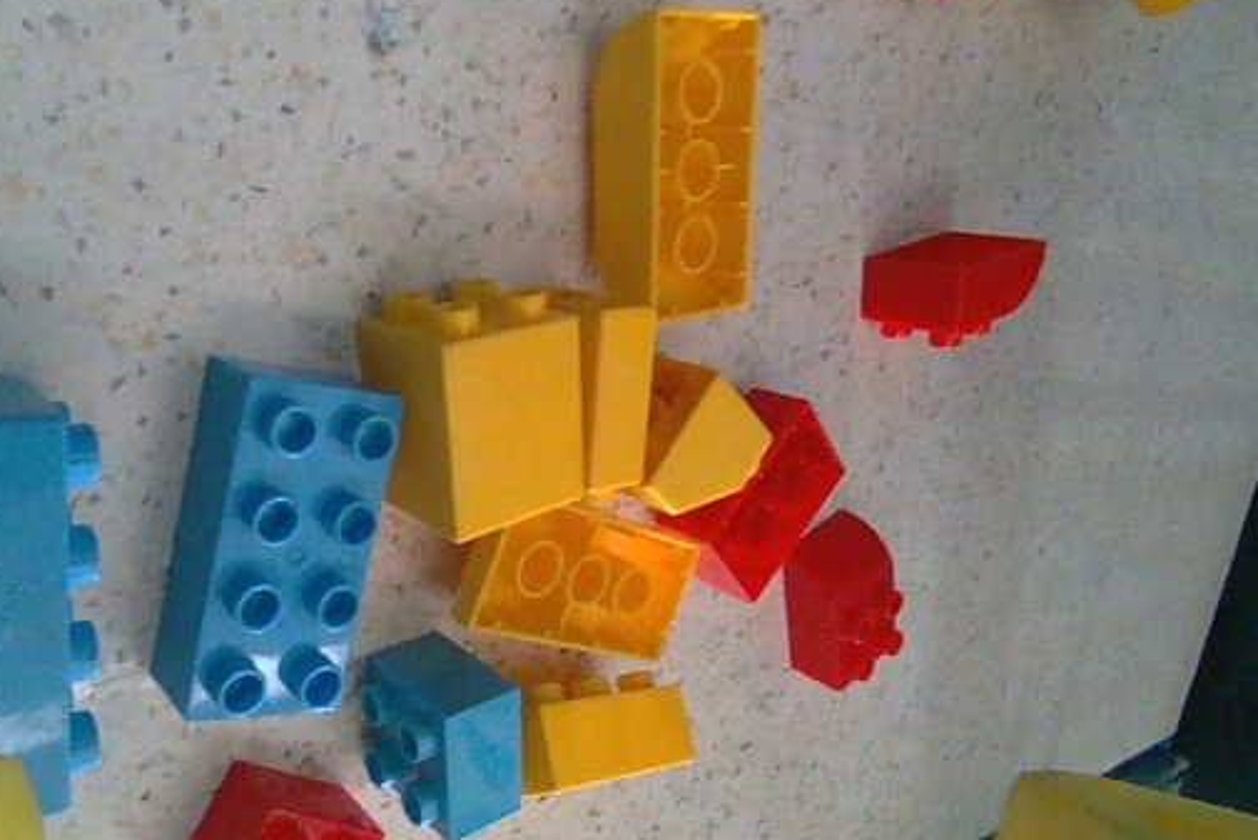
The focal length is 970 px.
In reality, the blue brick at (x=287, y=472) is 0.035 m wide.
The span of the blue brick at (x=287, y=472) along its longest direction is 0.062 m.
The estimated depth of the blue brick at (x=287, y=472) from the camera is 0.172 m.
